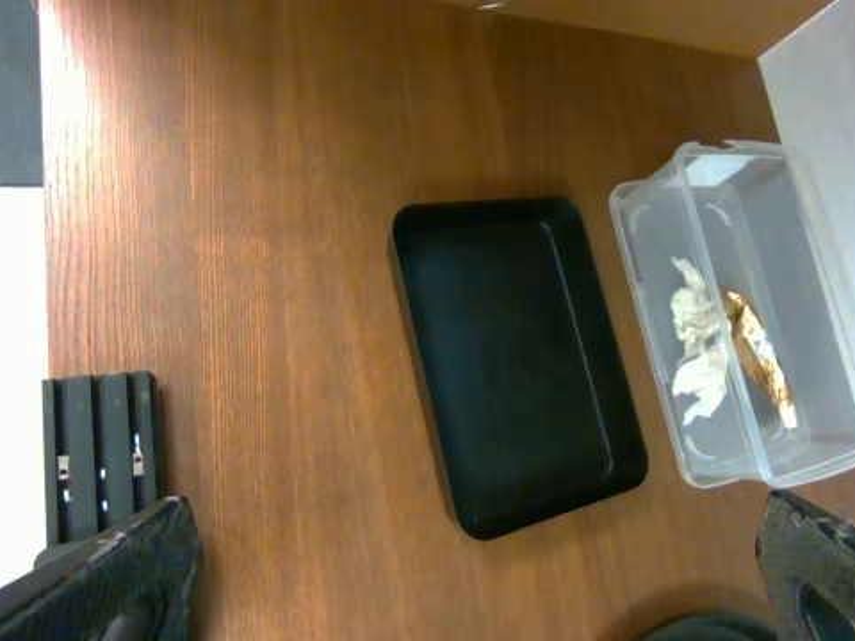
How far to go forward till I'm level with the black tray seen at (x=528, y=399)? Report lengths in mm. No need to be exact. -> 367
What's the lateral misalignment of the black tray seen at (x=528, y=399) relative to the jaws? Report lengths in mm. No need to be exact. -> right 38
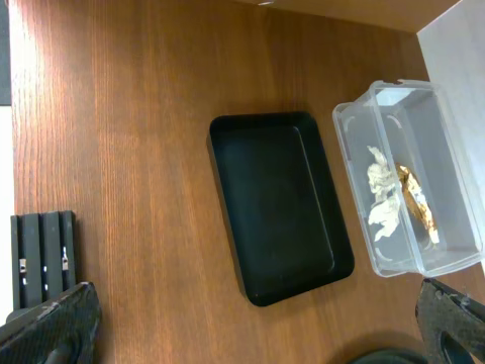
How far to go forward till I'm level with the black tray seen at (x=284, y=218)? Report lengths in mm. No need to be exact. -> 374
What's the lateral misalignment of the black tray seen at (x=284, y=218) relative to the jaws? Report lengths in mm. No need to be exact. -> right 35
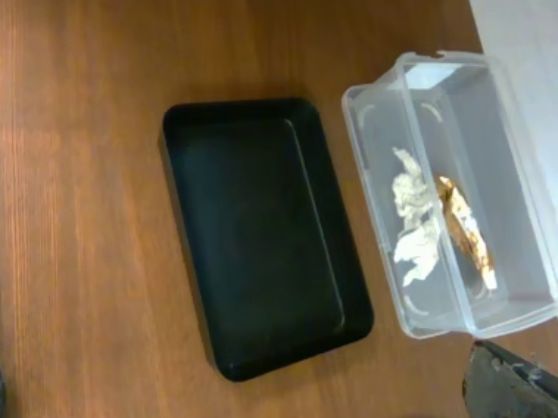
How far to go forward till I'm level with the black tray seen at (x=268, y=245)? Report lengths in mm. No need to be exact. -> 379
What's the lateral misalignment of the black tray seen at (x=268, y=245) relative to the jaws? Report lengths in mm. No need to be exact. -> right 32
